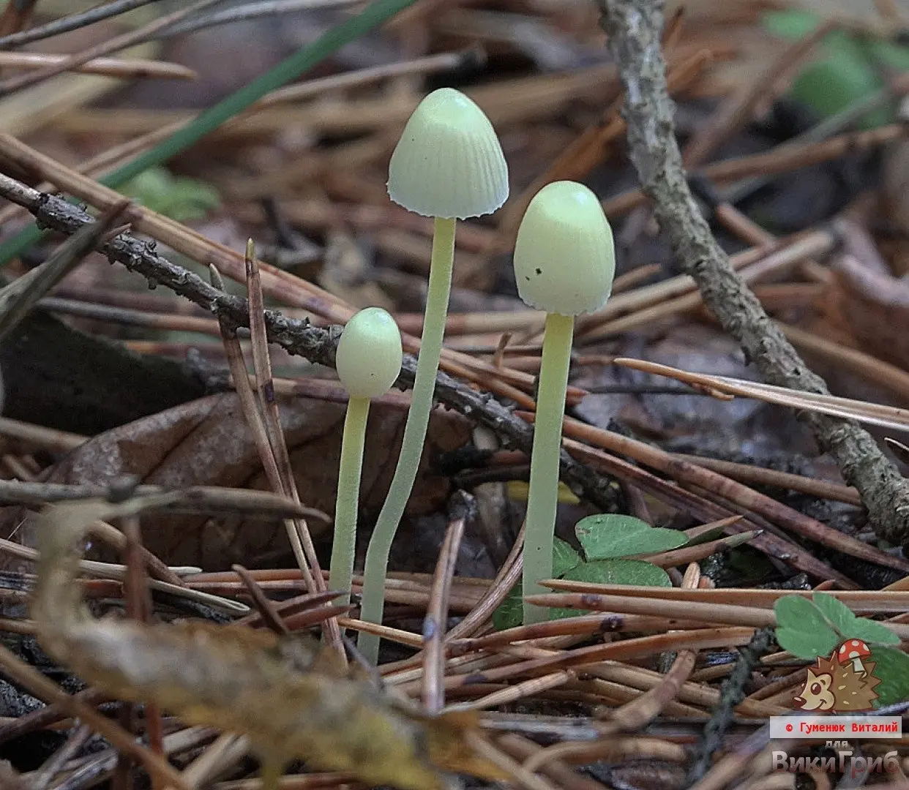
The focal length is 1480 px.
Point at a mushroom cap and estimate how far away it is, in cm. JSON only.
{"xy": [564, 251], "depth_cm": 12.5}
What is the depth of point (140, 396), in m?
0.17
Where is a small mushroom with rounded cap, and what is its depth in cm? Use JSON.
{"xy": [443, 192], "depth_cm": 12.8}
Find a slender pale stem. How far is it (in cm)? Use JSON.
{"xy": [412, 431], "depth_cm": 13.8}
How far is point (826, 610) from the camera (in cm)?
12.8
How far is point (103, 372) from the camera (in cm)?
16.4
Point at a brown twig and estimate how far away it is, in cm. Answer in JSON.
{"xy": [439, 616], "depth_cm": 13.4}
